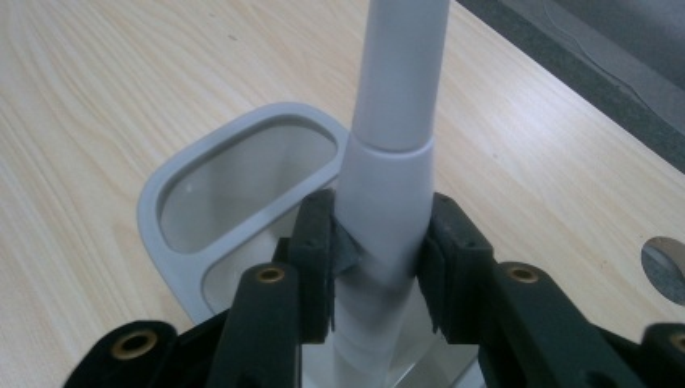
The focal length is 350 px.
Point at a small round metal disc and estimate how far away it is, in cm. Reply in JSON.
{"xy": [663, 267], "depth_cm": 25.6}
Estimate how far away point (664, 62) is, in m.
1.211
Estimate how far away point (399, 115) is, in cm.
7.1
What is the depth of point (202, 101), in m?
0.266
